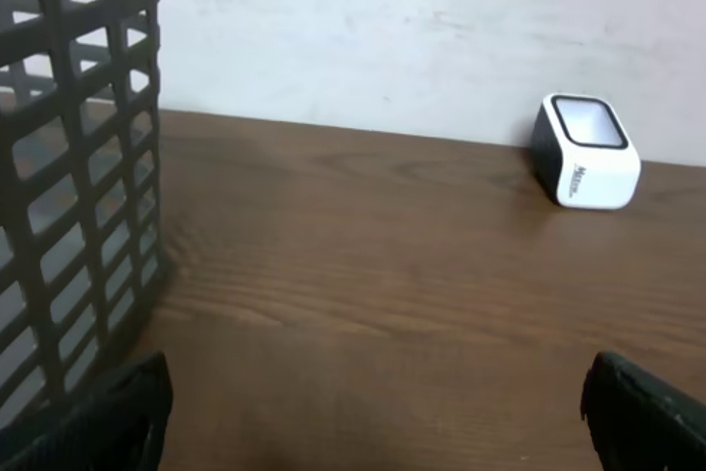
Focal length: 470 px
Should the hand be moved left or right to match up with the scanner at (587, 151)?
right
